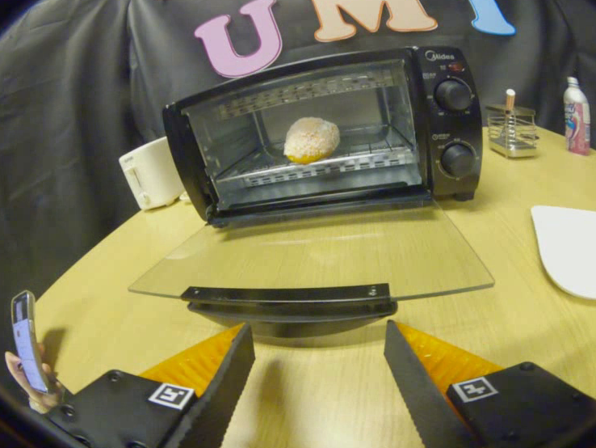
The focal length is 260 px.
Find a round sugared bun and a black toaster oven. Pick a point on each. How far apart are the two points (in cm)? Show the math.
Round sugared bun: pixel (311, 139), depth ≈ 26.4 cm
Black toaster oven: pixel (443, 125), depth ≈ 22.2 cm
Offset across the image ≈ 13.0 cm
Depth offset = 26.4 − 22.2 = 4.2 cm
Distance = √(offset across the image² + depth offset²) = √(13.0² + 4.2²) = 13.7 cm
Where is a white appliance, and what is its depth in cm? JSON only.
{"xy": [151, 174], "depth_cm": 49.2}
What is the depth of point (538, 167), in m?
0.329
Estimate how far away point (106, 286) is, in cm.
28.2
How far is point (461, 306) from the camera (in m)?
0.168
